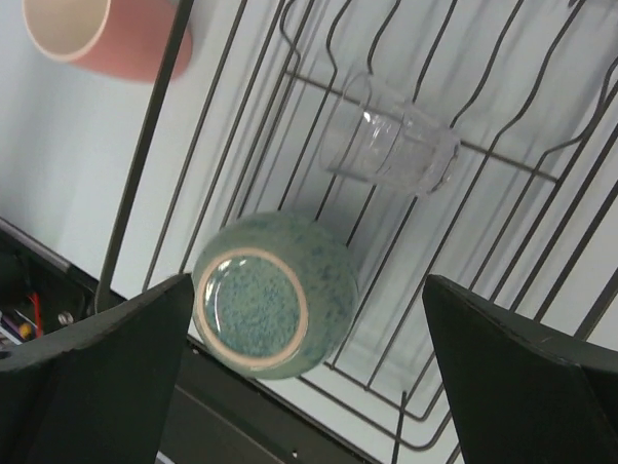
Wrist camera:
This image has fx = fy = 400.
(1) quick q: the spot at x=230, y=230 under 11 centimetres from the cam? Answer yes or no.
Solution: no
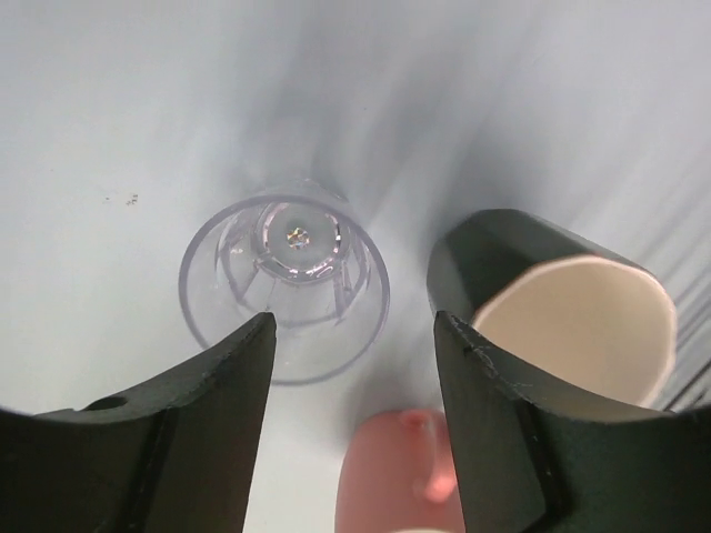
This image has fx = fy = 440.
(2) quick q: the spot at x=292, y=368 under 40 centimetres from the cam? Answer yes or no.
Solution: yes
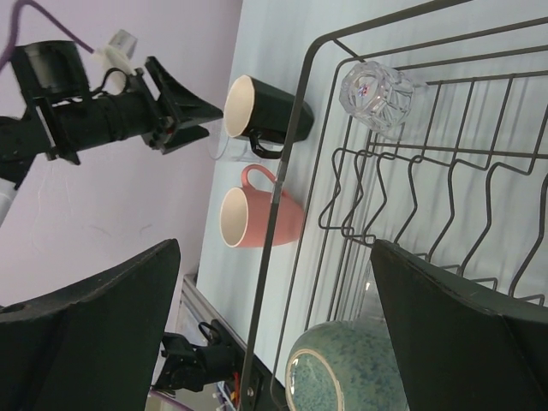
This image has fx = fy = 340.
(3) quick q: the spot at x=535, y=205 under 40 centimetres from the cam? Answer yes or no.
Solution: yes
